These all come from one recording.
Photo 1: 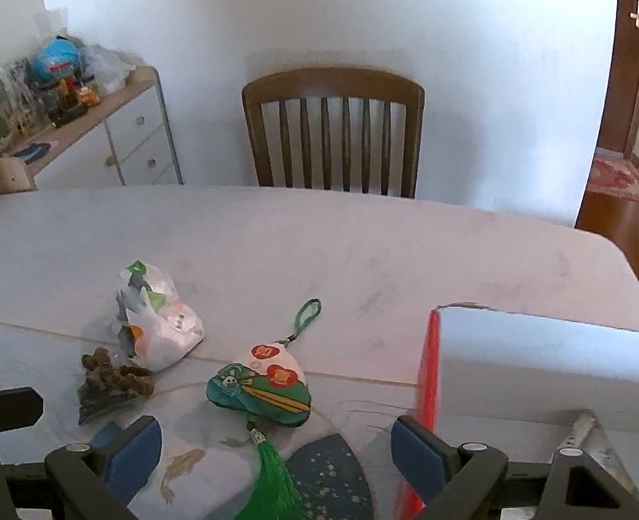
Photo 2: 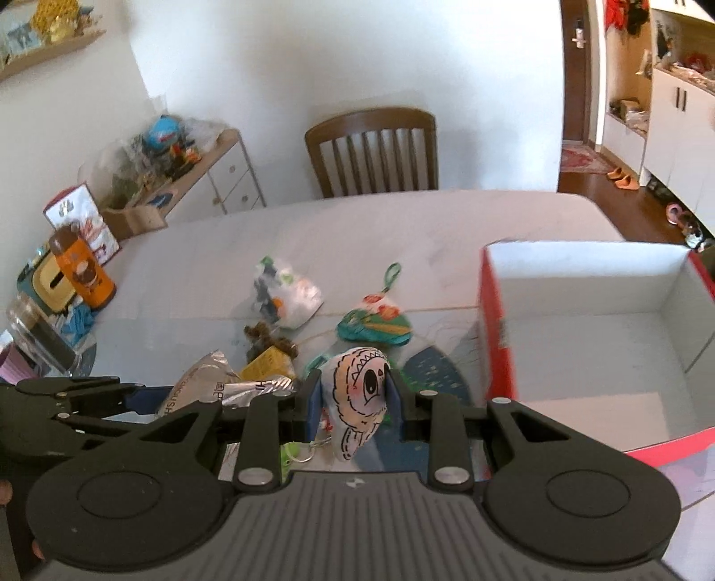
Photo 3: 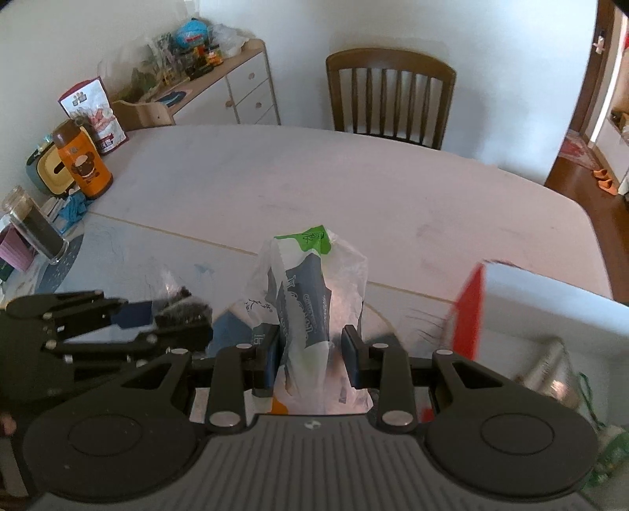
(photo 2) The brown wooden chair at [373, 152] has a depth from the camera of 44.7 inches.
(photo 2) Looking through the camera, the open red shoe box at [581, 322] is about 13.3 inches away.
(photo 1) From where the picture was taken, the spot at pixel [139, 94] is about 43.4 inches away.
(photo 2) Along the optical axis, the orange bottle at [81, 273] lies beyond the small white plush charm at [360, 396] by 14.8 inches.
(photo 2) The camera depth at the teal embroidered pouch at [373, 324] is 14.2 inches.
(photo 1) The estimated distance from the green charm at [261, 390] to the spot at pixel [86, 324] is 9.5 inches.
